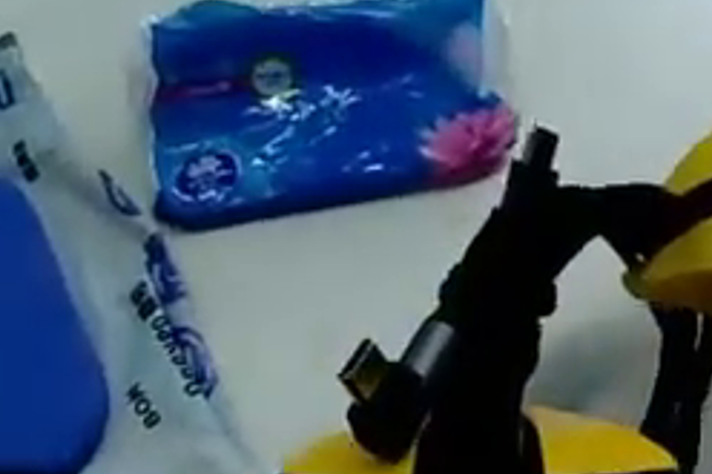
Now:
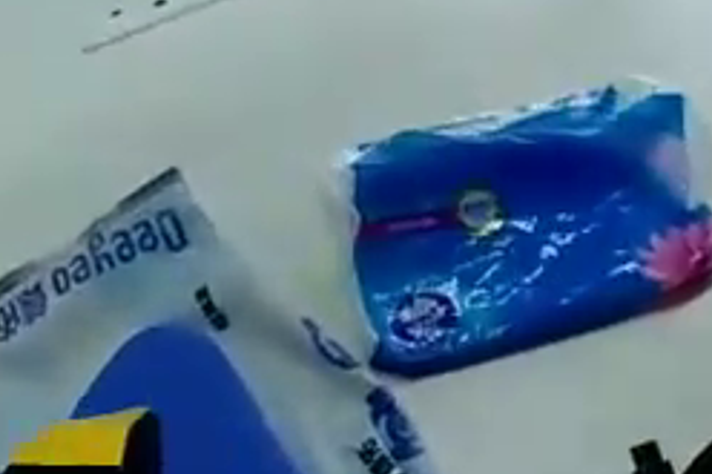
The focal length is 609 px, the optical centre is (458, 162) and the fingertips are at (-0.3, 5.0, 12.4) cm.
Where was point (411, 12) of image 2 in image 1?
out of view
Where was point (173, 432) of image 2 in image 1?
out of view
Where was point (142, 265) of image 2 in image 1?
out of view
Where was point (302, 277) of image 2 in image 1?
[109, 136]
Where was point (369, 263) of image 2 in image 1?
[165, 123]
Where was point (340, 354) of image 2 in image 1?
[126, 203]
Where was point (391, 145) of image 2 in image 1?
[193, 11]
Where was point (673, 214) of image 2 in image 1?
[462, 100]
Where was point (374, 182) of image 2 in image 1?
[176, 47]
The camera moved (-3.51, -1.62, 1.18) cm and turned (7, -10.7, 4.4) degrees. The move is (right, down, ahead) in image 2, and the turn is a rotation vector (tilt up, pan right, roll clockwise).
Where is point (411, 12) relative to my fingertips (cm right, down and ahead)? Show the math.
In image 1: out of view, so can't triangulate
Depth ≈ 35.0 cm
Right of the camera ≈ -2.7 cm
Down from the camera ≈ -8.8 cm
From the fingertips = (right, down, depth) - fingertips = (-2.7, -8.8, 35.0) - (-0.3, 5.0, 12.4) = (-2.4, -13.8, 22.6) cm
Would the fingertips close on that exact spot? no
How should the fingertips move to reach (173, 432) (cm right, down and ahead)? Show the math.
In image 1: out of view, so can't triangulate
Depth ≈ 15.4 cm
Right of the camera ≈ -8.5 cm
Down from the camera ≈ 8.0 cm
From the fingertips = (right, down, depth) - fingertips = (-8.5, 8.0, 15.4) - (-0.3, 5.0, 12.4) = (-8.2, 3.0, 3.0) cm
Would the fingertips close on that exact spot? no
